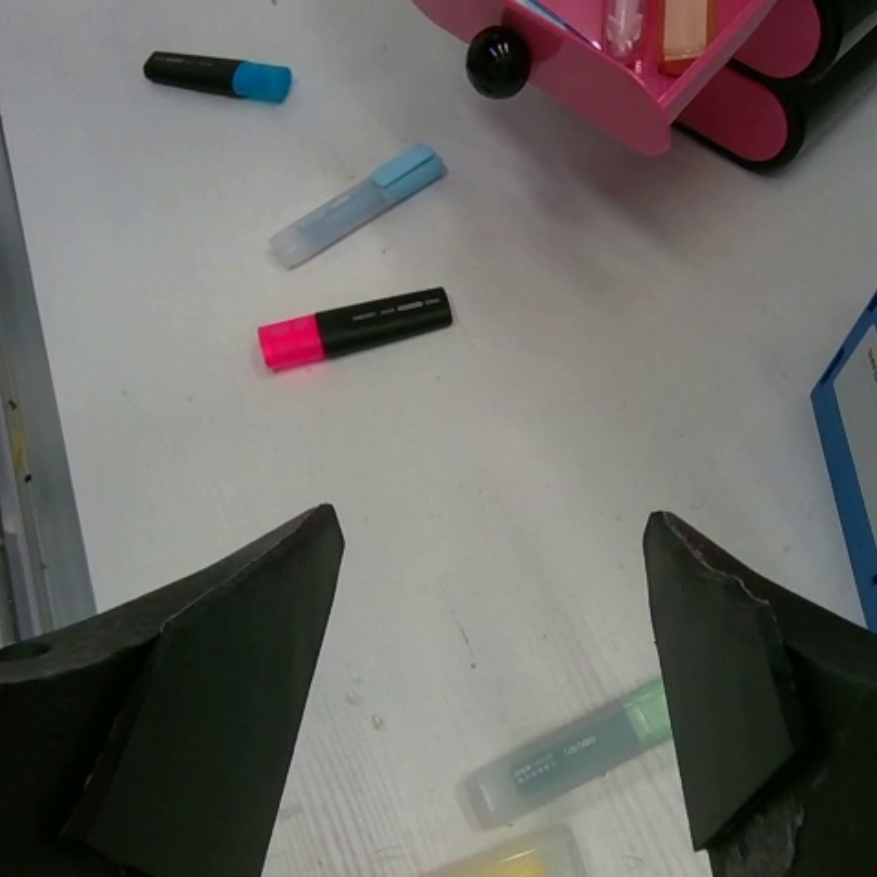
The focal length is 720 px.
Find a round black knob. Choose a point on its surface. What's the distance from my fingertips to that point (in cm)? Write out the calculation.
Where the fingertips would meet: at (490, 529), depth ≈ 14.9 cm
Round black knob: at (497, 64), depth ≈ 31.9 cm
Forward = object depth − fingertip depth = 31.9 − 14.9 = 17.0 cm
Right of the fingertips ≈ -0.4 cm
Down from the fingertips ≈ -18.9 cm
Total distance = √(forward² + right² + down²) = √(17.0² + (-0.4)² + (-18.9)²) = 25.4 cm
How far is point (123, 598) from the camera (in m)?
0.34
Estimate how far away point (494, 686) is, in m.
0.32
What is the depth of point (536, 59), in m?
0.33
